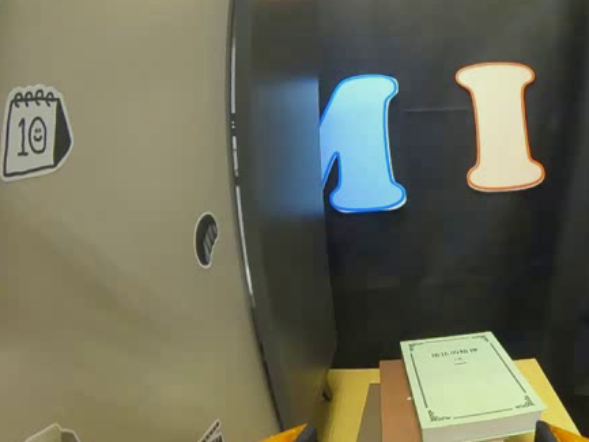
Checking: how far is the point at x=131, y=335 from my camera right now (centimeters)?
22.2
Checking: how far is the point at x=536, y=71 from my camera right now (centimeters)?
71.5
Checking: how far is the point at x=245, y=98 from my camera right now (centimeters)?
36.0
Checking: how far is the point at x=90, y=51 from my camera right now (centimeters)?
18.5
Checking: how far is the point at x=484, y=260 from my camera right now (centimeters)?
76.4
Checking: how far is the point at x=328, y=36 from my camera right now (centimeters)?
78.3
